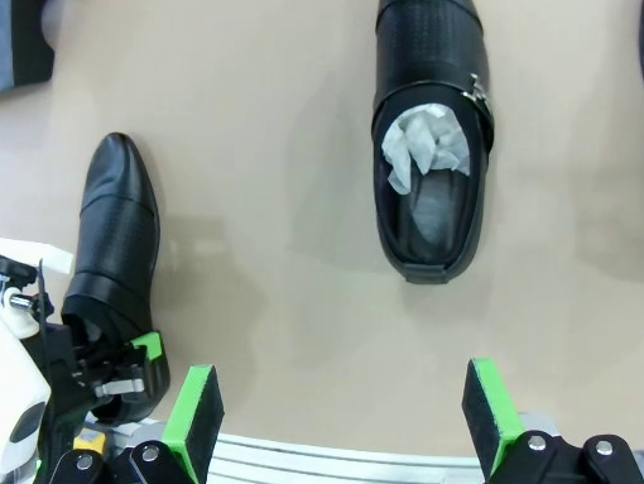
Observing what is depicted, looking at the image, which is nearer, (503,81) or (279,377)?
(503,81)

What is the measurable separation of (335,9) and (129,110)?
22.9 centimetres

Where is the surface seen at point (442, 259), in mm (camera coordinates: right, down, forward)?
(74, 11, 276)

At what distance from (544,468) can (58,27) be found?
60.9 centimetres

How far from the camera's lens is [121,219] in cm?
39.7

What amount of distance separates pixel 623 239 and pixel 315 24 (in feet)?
1.047

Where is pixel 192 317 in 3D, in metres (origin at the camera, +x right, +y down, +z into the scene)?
(-0.125, 0.073, 0.430)

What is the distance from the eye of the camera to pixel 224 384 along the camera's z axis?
0.428 meters

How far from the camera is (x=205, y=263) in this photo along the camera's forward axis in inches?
16.55

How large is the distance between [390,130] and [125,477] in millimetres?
240

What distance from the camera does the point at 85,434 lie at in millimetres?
623

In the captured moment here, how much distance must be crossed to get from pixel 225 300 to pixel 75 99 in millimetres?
289

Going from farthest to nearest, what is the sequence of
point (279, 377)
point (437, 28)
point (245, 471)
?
1. point (245, 471)
2. point (279, 377)
3. point (437, 28)

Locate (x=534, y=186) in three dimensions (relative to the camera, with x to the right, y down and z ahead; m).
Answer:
(0.168, -0.044, 0.337)

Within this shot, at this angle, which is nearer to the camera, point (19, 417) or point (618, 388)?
point (19, 417)

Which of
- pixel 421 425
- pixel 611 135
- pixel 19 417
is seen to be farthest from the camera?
pixel 421 425

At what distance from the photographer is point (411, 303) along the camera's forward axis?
372 millimetres

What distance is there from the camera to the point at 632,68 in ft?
0.993

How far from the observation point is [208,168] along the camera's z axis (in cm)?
41.1

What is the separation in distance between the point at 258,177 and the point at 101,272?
0.536ft

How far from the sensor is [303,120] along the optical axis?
15.08 inches

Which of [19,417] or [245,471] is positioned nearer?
[19,417]

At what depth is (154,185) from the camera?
42.9cm
